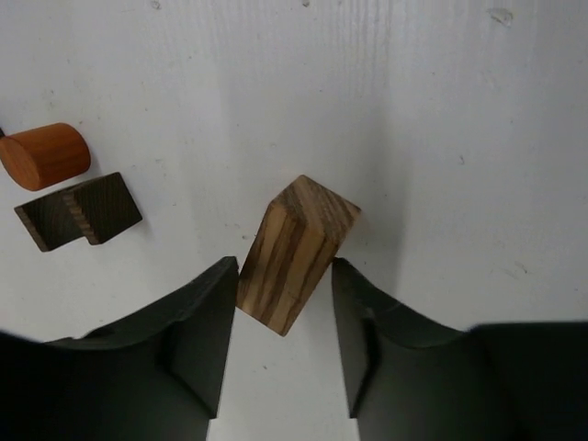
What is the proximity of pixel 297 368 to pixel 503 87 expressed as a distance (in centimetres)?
17.2

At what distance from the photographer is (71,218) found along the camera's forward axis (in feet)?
0.67

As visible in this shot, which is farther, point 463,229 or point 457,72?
point 463,229

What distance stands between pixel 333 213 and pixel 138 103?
0.11 metres

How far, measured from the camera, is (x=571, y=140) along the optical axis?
10.5cm

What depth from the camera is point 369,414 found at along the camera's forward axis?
3.05 inches

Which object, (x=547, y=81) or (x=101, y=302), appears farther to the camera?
(x=101, y=302)

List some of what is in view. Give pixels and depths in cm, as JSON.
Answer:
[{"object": "striped block", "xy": [296, 248], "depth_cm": 13.0}, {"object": "orange cylinder", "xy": [44, 156], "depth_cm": 17.5}, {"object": "dark notched block", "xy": [78, 211], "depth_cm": 17.5}]

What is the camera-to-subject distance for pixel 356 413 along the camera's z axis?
3.62 inches

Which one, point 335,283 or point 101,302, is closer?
point 335,283

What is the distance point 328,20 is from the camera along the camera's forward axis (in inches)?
4.60

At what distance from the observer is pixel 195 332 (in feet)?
0.30

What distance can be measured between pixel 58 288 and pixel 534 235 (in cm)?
31.9

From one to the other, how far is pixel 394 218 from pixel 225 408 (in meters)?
0.20

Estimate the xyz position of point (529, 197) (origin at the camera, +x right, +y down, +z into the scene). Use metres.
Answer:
(0.076, -0.009, 0.117)

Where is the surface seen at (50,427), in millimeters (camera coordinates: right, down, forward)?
(-31, 25, 45)

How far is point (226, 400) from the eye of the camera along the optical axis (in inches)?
10.12

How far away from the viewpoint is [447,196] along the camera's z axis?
128mm
